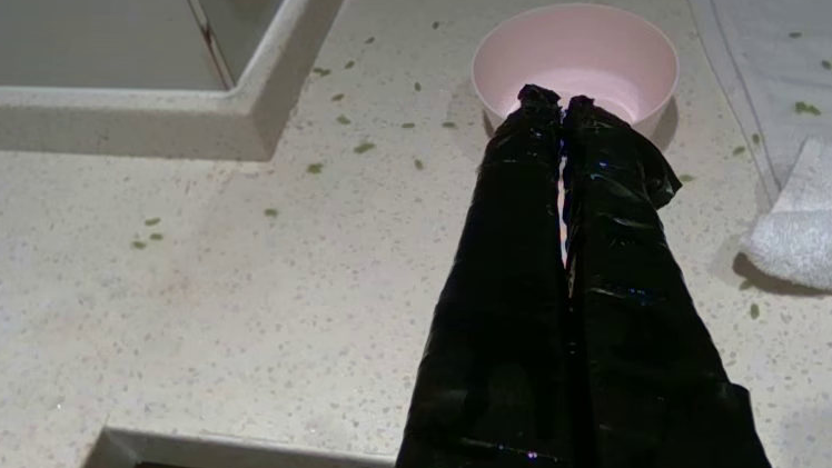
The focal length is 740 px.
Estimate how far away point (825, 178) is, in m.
0.359
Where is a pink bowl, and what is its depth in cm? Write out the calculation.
Position in the image: (580, 48)
Opposite edges: (473, 61), (677, 74)
Size in the image = √((677 − 473)² + (74 − 61)²) = 204 px
True size ≈ 11.9 cm
Depth = focal length × true size ÷ size in the image = 740 × 11.9 ÷ 204 = 43.2 cm
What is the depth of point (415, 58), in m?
0.500
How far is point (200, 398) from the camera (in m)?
0.338
